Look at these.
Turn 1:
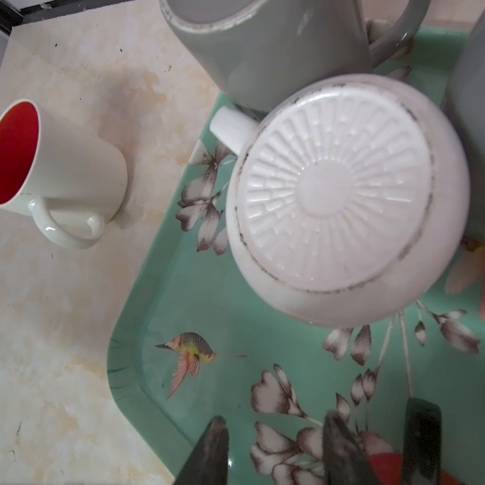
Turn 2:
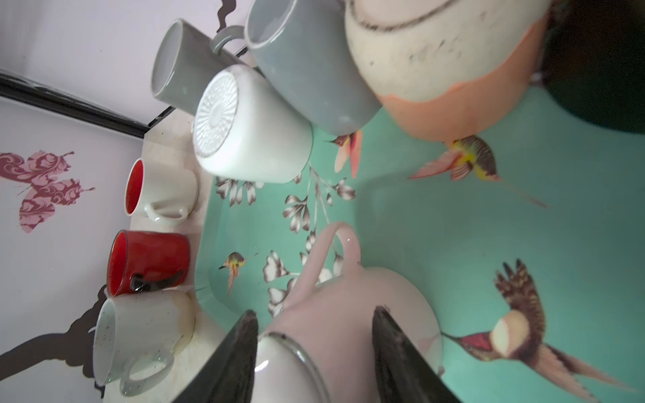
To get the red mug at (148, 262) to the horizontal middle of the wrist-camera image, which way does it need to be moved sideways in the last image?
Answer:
right
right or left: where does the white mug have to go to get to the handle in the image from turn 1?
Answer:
left
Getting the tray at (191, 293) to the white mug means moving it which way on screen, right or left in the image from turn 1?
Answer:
right
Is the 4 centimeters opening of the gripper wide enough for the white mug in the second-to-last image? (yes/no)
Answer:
no
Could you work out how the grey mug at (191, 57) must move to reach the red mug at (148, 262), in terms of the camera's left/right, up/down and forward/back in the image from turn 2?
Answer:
12.1 centimeters left / 21.0 centimeters down / 11.1 centimeters forward
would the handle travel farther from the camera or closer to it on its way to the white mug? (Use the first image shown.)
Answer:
closer
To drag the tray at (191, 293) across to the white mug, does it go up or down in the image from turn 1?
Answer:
up
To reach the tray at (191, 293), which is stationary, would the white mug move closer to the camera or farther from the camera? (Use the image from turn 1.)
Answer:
farther
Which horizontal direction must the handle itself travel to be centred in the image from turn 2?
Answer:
right
